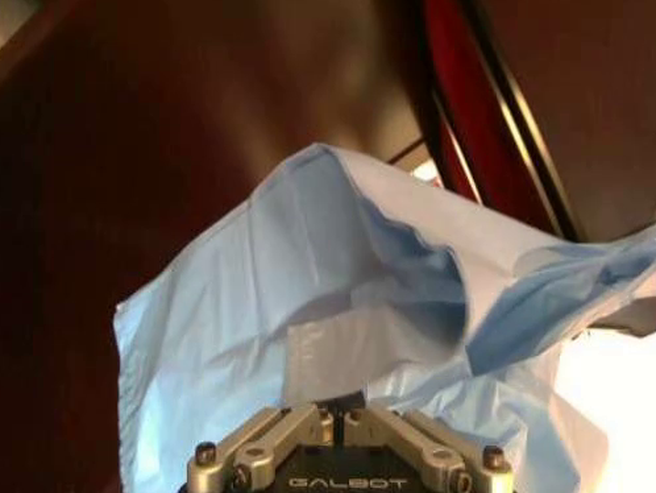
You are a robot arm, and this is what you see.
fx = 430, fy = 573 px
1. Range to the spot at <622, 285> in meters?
0.236
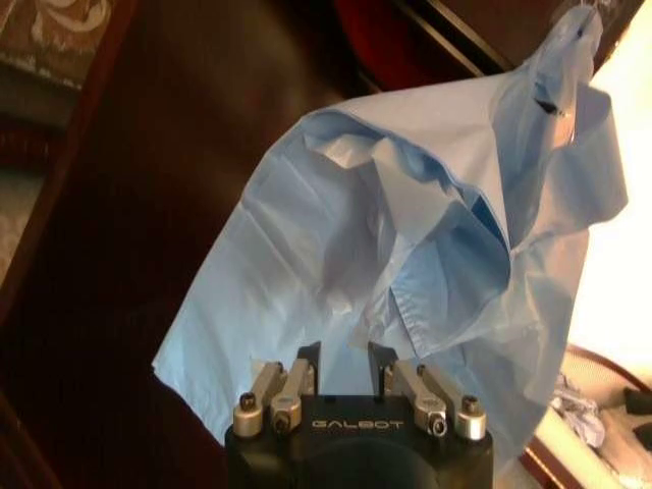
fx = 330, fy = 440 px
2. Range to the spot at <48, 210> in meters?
0.418
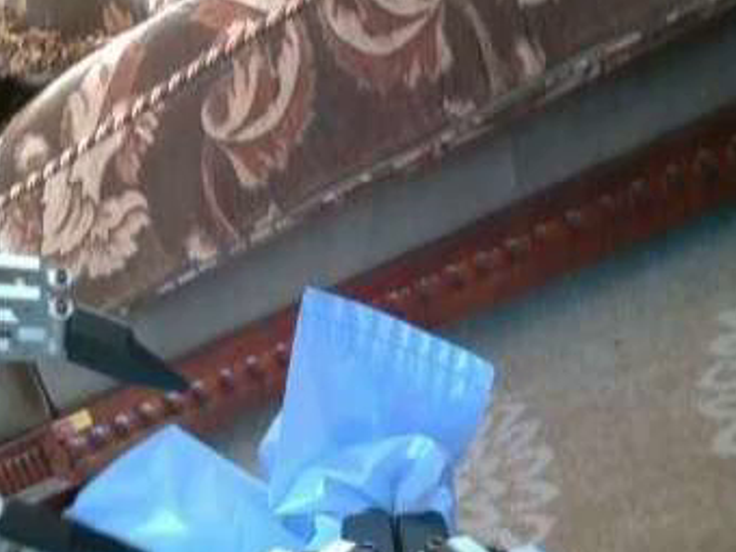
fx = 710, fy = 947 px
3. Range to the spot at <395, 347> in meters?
0.218
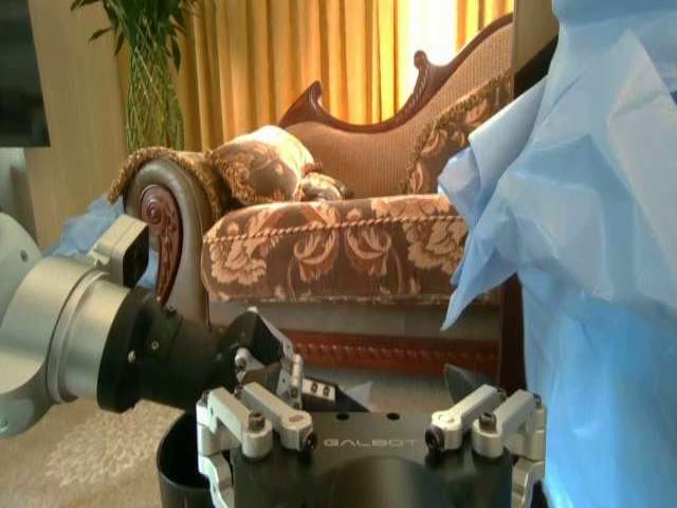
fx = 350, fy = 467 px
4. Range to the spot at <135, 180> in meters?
1.144
